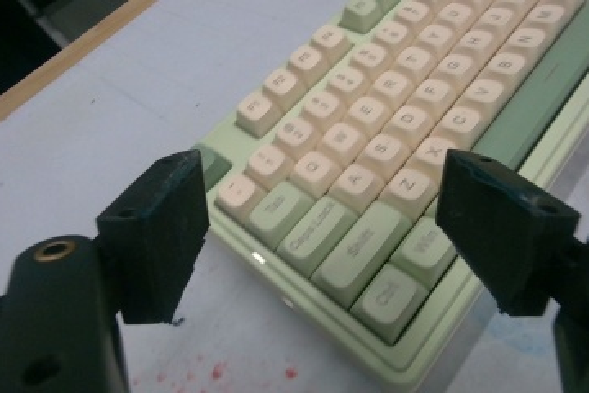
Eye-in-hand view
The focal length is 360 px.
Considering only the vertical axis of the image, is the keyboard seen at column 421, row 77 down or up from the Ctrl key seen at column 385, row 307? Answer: Up.
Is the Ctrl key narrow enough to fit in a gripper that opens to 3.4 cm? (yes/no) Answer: Yes.
